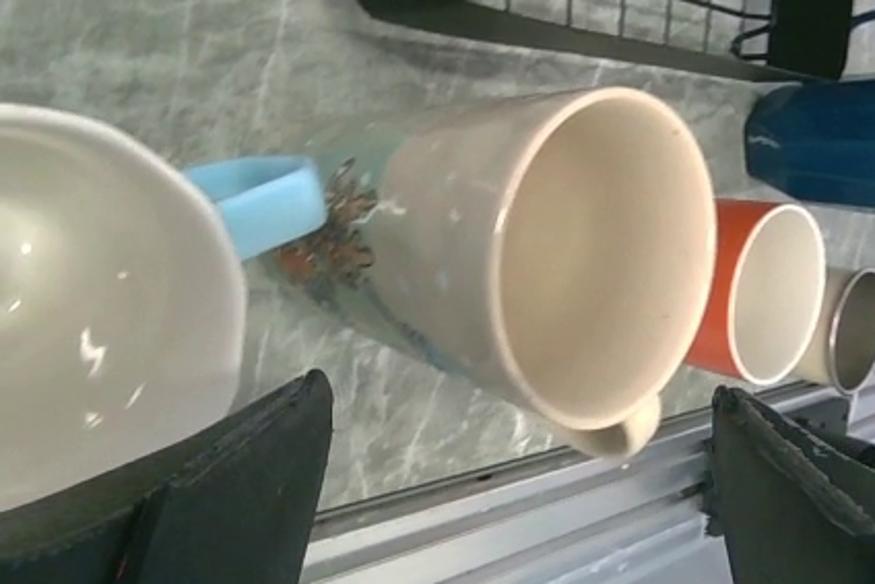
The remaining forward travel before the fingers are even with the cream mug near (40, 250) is 7.2 centimeters.
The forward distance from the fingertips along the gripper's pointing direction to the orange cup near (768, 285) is 17.9 centimeters.
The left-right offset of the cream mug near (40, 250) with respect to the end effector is 14.0 centimeters to the left.
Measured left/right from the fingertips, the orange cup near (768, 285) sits 11.0 centimeters to the right.
